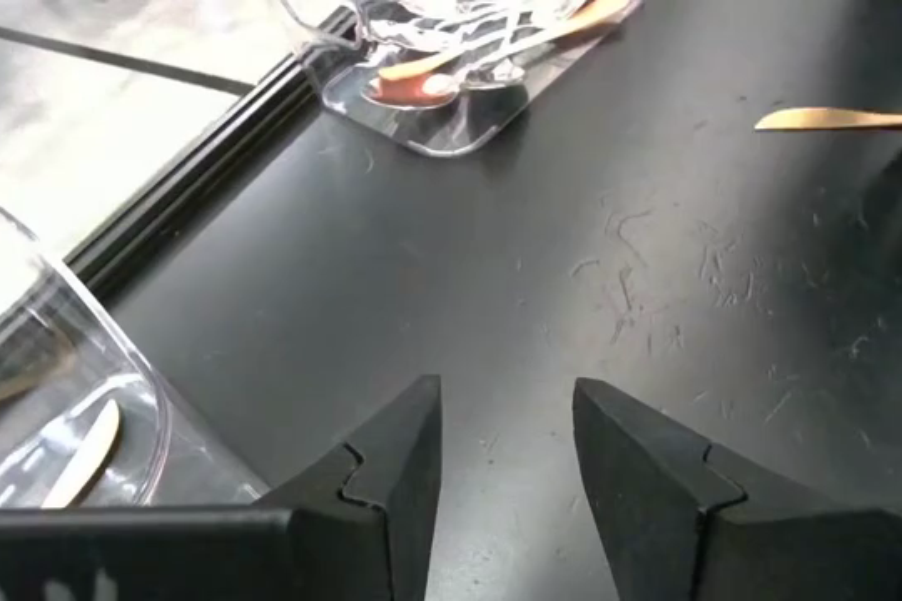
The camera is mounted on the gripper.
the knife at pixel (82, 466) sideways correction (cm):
18.3 to the left
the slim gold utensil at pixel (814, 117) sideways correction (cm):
19.1 to the right
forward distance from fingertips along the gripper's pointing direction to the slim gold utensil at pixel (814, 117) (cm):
22.6
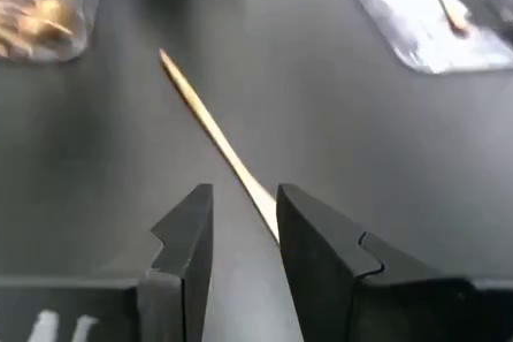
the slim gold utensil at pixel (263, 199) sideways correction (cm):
2.7 to the right
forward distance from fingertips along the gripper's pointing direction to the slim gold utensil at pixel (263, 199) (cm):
14.4
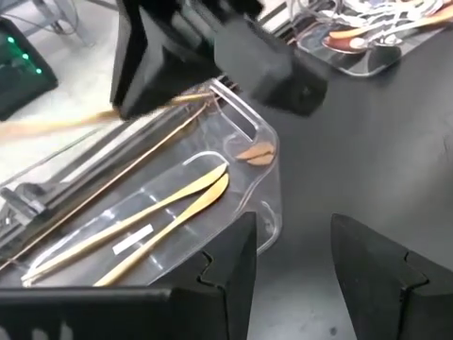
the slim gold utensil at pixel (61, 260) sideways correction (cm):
21.1 to the left
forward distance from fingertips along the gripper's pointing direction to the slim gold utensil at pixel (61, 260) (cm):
15.3
